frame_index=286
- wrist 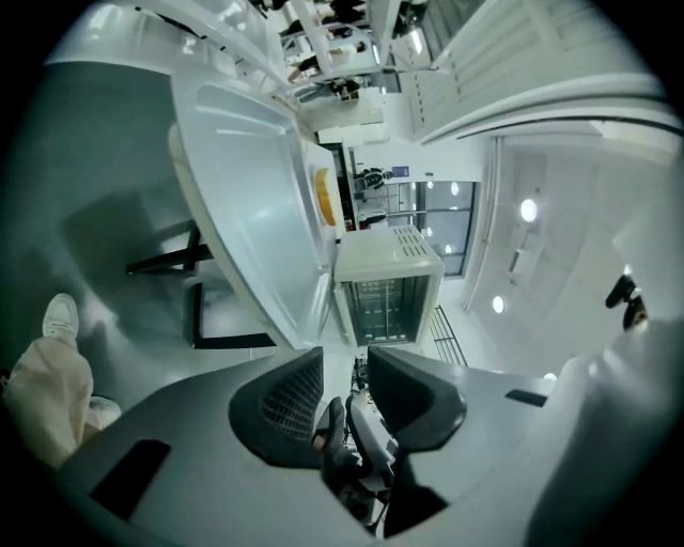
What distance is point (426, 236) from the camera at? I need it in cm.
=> 458
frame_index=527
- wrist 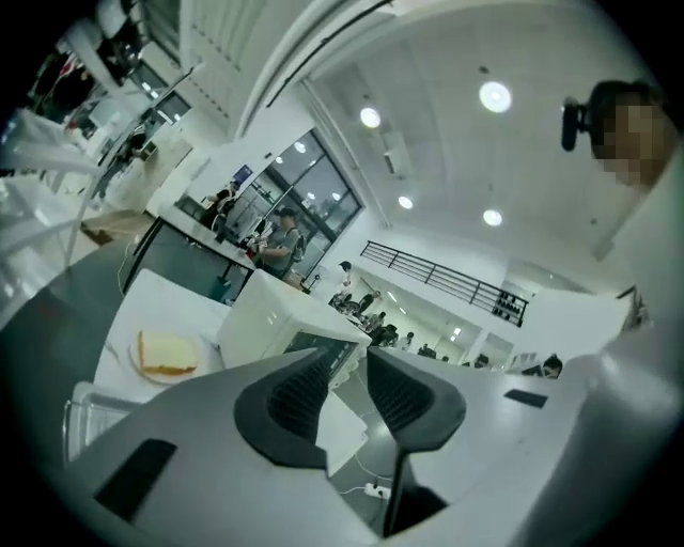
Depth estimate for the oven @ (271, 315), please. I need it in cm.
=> 30
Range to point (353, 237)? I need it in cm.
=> 580
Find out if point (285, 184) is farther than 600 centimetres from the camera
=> no
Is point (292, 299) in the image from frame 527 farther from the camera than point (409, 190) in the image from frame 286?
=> no
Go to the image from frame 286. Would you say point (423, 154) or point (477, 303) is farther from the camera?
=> point (477, 303)
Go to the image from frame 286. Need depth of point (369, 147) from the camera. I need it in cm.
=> 322
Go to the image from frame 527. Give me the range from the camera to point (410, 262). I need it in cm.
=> 510
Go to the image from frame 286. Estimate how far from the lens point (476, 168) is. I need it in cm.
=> 313
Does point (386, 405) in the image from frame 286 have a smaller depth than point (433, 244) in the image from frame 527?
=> yes
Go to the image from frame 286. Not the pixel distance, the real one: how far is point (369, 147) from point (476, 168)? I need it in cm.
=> 291
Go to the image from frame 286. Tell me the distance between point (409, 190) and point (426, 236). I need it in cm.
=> 151
